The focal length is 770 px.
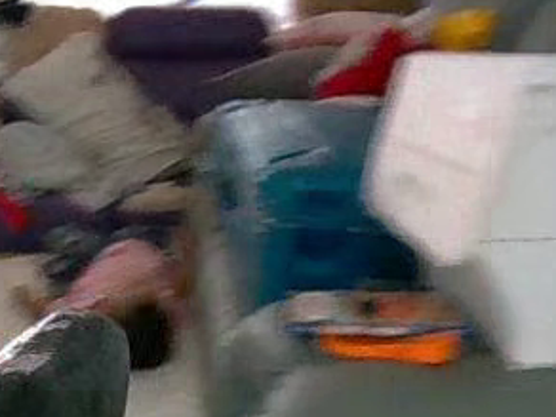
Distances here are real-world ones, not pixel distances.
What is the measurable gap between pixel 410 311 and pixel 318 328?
0.344 feet

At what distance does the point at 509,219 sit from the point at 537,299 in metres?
0.09

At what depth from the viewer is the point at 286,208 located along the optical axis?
0.99 meters

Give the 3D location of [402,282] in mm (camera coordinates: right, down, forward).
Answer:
(164, 97, 1004)

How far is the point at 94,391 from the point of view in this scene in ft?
0.28

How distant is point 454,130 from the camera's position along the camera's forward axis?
29.28 inches

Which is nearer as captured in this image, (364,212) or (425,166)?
(425,166)

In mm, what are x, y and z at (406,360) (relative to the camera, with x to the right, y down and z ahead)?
(123, 144, 721)

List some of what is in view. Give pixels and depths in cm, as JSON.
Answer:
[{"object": "orange wrapper", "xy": [368, 347], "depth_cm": 73.5}]

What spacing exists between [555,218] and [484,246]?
66 mm

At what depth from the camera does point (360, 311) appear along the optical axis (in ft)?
2.66

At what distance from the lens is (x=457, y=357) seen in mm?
724

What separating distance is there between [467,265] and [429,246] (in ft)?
0.15

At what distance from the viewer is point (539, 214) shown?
2.176 ft

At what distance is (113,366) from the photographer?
95 millimetres

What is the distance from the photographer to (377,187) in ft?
3.00

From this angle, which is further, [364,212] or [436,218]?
[364,212]
